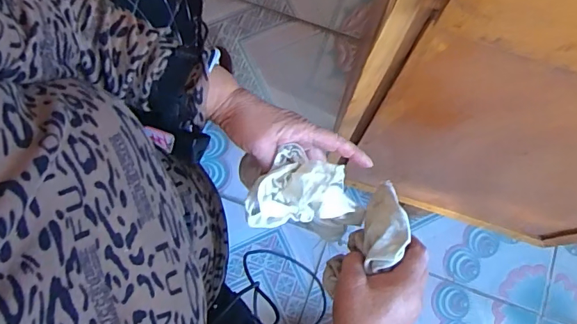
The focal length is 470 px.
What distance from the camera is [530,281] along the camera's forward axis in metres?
0.838

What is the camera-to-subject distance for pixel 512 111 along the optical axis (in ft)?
1.222

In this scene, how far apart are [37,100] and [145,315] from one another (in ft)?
0.512

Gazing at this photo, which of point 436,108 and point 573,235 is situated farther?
point 573,235

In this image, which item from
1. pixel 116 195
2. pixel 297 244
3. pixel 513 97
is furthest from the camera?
pixel 297 244

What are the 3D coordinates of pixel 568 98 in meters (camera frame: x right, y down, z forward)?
(0.195, -0.044, 0.328)

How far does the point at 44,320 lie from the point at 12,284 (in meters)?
0.029

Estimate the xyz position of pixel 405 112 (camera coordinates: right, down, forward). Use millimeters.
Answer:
(107, -45, 430)

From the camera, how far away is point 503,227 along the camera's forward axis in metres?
0.697

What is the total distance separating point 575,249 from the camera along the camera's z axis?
85.6cm

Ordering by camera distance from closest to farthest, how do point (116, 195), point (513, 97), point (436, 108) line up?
point (116, 195)
point (513, 97)
point (436, 108)

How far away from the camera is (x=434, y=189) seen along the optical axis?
0.630m

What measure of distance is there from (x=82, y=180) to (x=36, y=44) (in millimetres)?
99

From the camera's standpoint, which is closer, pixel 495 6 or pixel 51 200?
pixel 495 6

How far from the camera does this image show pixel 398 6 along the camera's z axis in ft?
0.952

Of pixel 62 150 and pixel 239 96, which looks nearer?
pixel 62 150

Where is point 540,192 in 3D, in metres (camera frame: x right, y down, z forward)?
(0.280, 0.034, 0.523)

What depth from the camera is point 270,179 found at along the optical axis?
1.309 ft

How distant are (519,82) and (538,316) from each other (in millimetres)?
656

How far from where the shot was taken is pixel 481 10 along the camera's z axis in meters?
0.251

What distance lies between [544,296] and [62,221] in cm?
83.6

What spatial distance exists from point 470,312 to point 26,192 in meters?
0.773

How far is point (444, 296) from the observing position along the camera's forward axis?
82.6 cm
